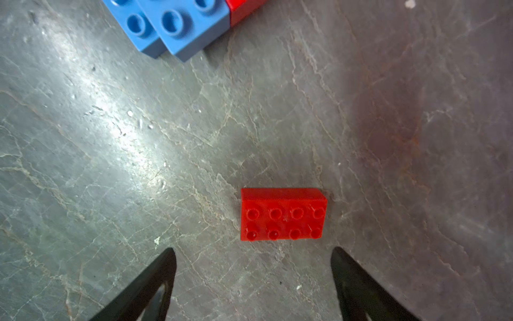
What's the end-to-end length of the studded plastic rectangle at (282, 213)? Roughly is fine. Tell me briefly.

I'd say 6cm.

Order the blue brick at (129, 15) and the studded plastic rectangle at (282, 213) by distance to the camera: which is closest? Tell me briefly.

The closer one is the blue brick.

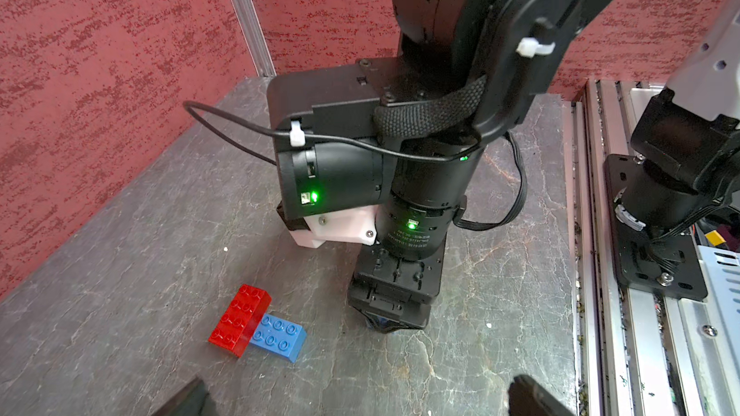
What's the end-to-end length of the studs-up blue brick at (280, 336)? Roughly is fine. Tell me briefly.

I'd say 5cm.

